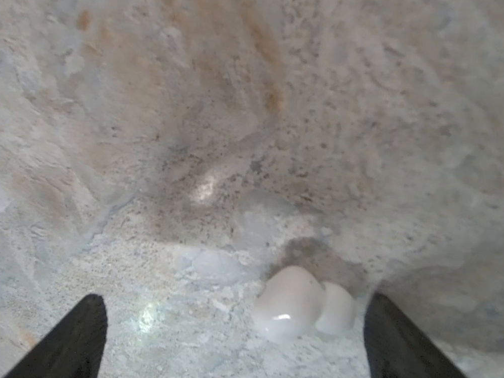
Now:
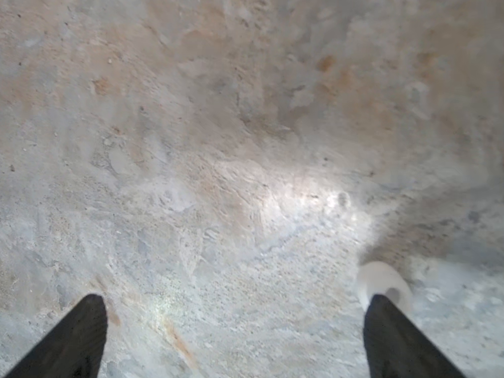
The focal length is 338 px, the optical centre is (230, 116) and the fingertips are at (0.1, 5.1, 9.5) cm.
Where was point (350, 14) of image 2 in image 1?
out of view
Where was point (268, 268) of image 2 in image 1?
[97, 258]
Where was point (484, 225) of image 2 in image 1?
[267, 174]
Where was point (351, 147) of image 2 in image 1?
[132, 111]
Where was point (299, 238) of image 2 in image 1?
[114, 220]
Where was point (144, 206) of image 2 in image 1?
out of view
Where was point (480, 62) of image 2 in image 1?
out of view
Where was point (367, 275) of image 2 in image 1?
[183, 248]
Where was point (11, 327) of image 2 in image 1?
out of view
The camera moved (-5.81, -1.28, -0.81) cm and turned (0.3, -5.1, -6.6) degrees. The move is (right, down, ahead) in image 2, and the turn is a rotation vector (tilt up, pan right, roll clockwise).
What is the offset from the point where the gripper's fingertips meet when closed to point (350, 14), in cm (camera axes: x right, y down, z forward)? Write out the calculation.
Match in image 1: out of view, so can't triangulate
Depth ≈ 9.7 cm
Right of the camera = (x − centre x) × depth ÷ focal length = (350 − 230) × 9.7 ÷ 338 = 3.4 cm
Down from the camera = (y − centre y) × depth ÷ focal length = (14 − 116) × 9.7 ÷ 338 = -2.9 cm
Offset = (right, down, depth) − fingertips = (3.4, -2.9, 9.7) − (0.1, 5.1, 9.5) = (3.3, -8.0, 0.2) cm
Between the fingers? no
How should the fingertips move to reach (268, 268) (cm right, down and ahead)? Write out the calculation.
Match in image 1: (97, 258)
Lens distortion: small
Without the rotation = (97, 258) rotated by (-0.3, 5.1, 6.6) degrees = (116, 241)
Disparity in x = 116 − 268 = -152 px
Pixels from centre = 116 − 230 = -114 px
Depth = (focal length × move right − pixels from centre × move ahead) ÷ disparity = (338 × (-5.81) − (-114) × (-0.81)) ÷ (-152) = (-1963.78 − 92.34) ÷ (-152) = -2056.12 ÷ (-152) = 13.5 cm
Right of the camera ≈ 1.5 cm
Down from the camera ≈ 5.6 cm
Offset = (right, down, depth) − fingertips = (1.5, 5.6, 13.5) − (0.1, 5.1, 9.5) = (1.4, 0.5, 4.0) cm
Between the fingers? no
